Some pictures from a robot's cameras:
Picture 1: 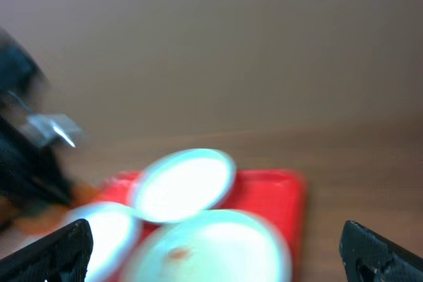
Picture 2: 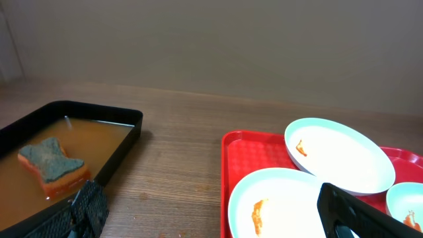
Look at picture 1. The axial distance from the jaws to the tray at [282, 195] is 24.4 cm.
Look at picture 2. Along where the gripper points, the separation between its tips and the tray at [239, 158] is 23.8 cm.
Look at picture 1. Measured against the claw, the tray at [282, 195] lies right.
